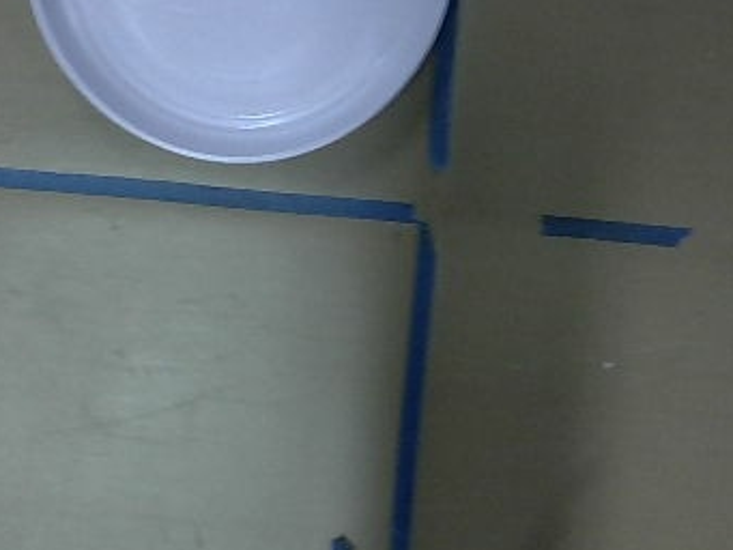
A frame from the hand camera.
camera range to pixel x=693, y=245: 51.0 centimeters
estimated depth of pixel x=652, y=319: 51.6 centimeters
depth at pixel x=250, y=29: 47.6 centimeters
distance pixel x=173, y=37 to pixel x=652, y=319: 27.8 centimeters
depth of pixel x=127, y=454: 51.8 centimeters
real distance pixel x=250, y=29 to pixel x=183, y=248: 11.5 centimeters
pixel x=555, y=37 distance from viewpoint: 48.8 centimeters
